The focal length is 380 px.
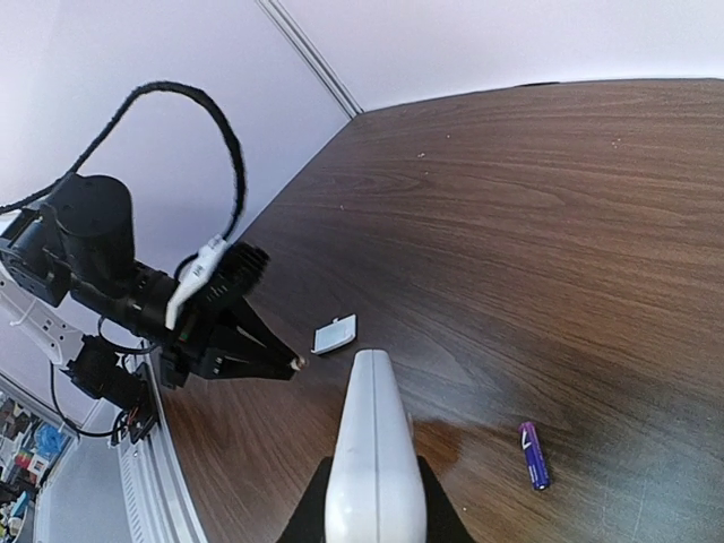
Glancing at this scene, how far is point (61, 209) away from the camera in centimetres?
19.2

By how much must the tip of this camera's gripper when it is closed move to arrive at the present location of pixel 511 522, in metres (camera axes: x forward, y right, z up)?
(0.088, 0.083, -0.093)

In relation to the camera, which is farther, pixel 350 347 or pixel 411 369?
pixel 350 347

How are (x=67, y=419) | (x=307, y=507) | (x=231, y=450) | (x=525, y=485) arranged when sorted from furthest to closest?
(x=67, y=419) → (x=231, y=450) → (x=525, y=485) → (x=307, y=507)

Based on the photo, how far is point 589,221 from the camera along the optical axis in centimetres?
28.7

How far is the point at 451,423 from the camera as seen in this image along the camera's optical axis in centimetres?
24.9

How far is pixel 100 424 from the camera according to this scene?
1.965 ft

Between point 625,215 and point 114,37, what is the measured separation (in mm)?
881

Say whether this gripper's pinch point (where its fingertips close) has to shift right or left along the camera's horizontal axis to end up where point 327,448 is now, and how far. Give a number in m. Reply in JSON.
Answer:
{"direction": "left", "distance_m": 0.035}

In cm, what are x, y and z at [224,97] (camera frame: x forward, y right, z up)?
(72.3, -30.4, 36.5)

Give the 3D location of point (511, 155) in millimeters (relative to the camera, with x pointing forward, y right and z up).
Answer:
(410, 167, 131)

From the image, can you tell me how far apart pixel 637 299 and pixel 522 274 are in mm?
100

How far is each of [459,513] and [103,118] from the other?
0.820 metres

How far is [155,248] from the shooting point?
27.50 inches

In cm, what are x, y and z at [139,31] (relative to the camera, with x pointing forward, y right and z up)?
(58.1, -46.4, 48.5)

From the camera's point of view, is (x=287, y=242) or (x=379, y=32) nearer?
(x=287, y=242)

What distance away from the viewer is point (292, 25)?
75.1 centimetres

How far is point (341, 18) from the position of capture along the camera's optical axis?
665 millimetres

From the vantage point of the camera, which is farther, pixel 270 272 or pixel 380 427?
pixel 270 272

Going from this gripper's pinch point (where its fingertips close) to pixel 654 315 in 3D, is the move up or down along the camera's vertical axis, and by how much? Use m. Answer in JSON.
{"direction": "up", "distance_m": 0.024}

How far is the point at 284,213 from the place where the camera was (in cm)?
69.1

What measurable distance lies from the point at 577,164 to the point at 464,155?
6.37 inches

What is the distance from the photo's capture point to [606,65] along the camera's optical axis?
402mm

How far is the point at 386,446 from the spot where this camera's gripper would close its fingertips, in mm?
28

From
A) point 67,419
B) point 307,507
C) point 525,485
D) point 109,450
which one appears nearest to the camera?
point 307,507

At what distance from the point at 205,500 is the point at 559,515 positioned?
33.4 centimetres

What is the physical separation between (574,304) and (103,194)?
1.107 feet
